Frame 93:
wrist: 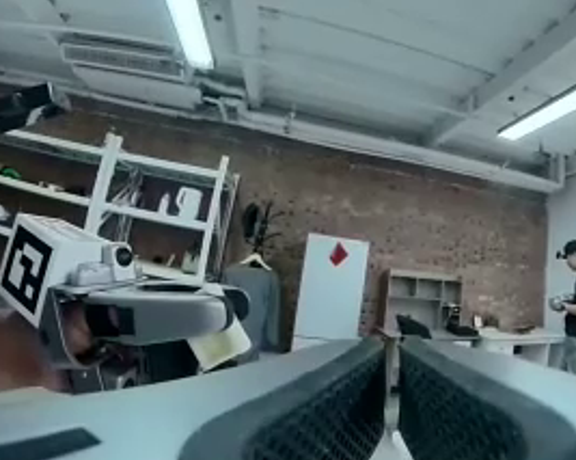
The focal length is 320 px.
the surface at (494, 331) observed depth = 2.99 metres
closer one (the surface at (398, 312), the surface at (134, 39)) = the surface at (134, 39)
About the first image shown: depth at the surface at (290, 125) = 2.82 metres
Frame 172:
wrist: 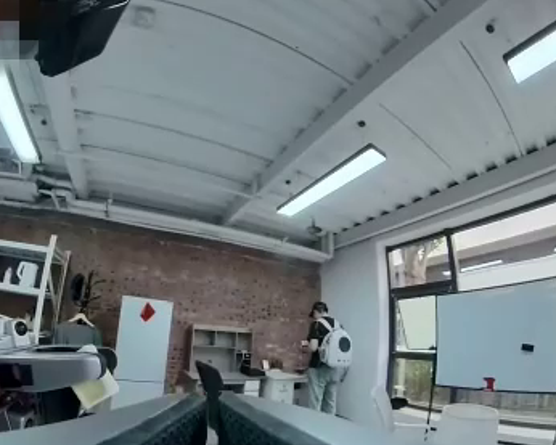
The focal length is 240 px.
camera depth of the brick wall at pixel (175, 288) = 2.90 metres
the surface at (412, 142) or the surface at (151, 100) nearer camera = the surface at (151, 100)
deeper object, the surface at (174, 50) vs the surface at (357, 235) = the surface at (357, 235)
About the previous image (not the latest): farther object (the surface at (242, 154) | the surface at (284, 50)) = the surface at (242, 154)
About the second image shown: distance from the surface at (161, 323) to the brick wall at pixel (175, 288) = 0.68 metres
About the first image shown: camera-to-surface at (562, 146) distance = 2.62 metres
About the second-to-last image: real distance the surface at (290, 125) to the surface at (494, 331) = 2.97 metres
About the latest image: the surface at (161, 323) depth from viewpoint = 2.27 metres
